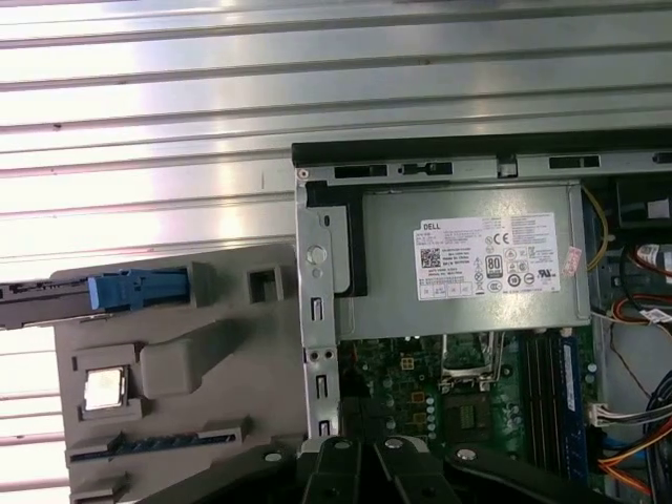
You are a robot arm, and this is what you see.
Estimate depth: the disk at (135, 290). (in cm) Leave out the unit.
24.6
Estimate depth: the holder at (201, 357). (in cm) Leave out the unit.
25.4
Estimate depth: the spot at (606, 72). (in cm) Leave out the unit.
39.5
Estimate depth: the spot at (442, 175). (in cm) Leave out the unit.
21.4
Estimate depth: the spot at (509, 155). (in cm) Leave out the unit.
21.5
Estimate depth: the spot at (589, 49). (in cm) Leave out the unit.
39.6
